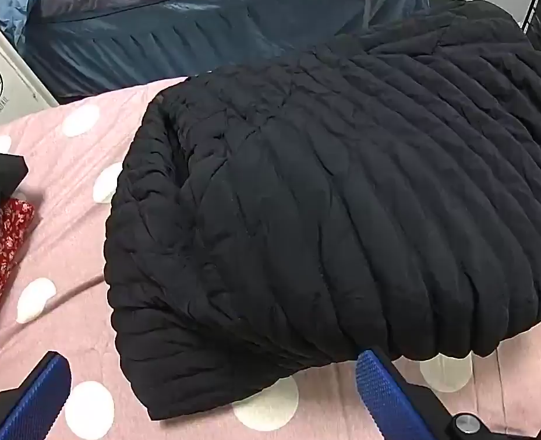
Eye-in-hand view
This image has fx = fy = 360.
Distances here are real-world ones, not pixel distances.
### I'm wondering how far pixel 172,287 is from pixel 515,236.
approximately 9.9 inches

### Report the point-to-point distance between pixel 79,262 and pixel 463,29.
approximately 21.5 inches

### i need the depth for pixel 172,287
approximately 10.7 inches

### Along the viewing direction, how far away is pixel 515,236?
approximately 7.3 inches

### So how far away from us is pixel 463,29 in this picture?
approximately 11.4 inches

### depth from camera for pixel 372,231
approximately 7.3 inches

